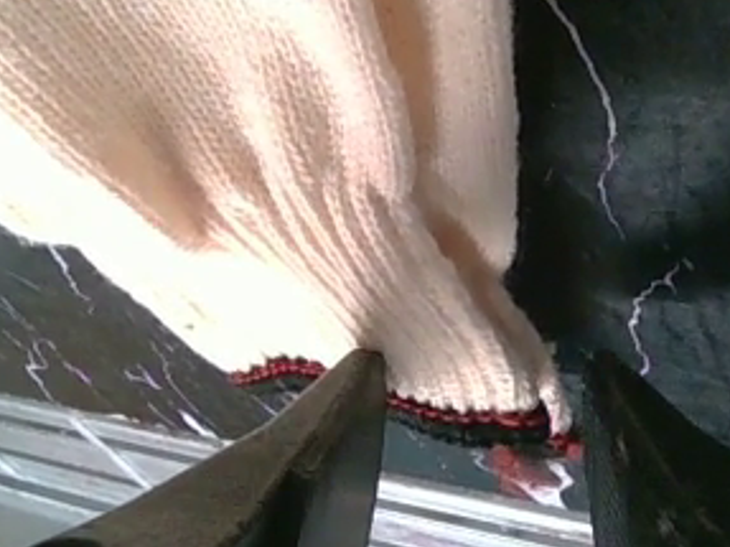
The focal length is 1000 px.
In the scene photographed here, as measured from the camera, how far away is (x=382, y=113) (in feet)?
0.37

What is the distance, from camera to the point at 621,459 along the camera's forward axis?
0.345 ft

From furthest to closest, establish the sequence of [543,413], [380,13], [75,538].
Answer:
[543,413] > [380,13] > [75,538]

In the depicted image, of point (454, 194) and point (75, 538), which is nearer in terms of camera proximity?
point (75, 538)

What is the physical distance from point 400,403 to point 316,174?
0.05 m

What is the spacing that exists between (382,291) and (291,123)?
2.9 cm

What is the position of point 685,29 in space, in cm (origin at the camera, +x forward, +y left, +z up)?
(10.8, -3.6, 2.8)

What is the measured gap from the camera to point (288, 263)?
136 mm

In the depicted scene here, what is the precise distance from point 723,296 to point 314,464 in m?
0.07

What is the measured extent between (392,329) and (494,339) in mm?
15

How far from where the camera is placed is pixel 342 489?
0.11 metres

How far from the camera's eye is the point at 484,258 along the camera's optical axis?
135 mm

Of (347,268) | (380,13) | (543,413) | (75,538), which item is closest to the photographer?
(75,538)

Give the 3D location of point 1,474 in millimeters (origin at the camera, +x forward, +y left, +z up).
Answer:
(427, 145, -81)

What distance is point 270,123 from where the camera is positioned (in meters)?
0.12

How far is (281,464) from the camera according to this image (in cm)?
9.7

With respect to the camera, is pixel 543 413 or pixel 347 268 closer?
pixel 347 268

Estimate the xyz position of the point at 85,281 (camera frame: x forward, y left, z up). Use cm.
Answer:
(23.8, 6.3, -0.2)

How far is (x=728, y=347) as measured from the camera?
15.0cm

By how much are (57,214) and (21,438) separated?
10.02 inches

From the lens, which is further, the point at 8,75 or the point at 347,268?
the point at 347,268

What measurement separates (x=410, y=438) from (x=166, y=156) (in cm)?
12.2

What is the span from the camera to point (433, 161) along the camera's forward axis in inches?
4.84
